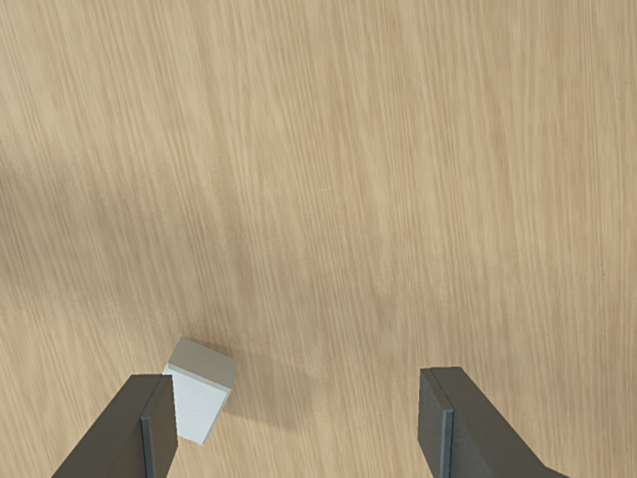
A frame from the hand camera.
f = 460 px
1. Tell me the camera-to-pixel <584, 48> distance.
196 mm
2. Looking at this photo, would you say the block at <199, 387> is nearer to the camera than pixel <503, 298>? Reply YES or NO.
YES
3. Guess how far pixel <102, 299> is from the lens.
202 mm
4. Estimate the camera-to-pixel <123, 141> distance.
190 mm
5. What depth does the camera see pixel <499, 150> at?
202 mm
